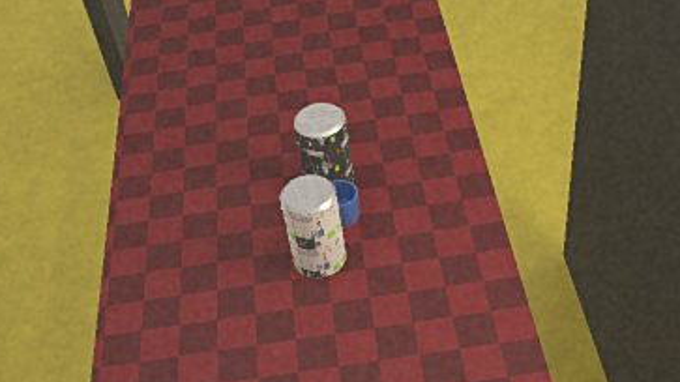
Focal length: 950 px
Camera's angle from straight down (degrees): 45 deg
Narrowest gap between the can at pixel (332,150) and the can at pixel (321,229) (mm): 67 millimeters
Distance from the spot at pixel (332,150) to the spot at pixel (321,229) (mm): 133 millimeters
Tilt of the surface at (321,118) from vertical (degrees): 90 deg
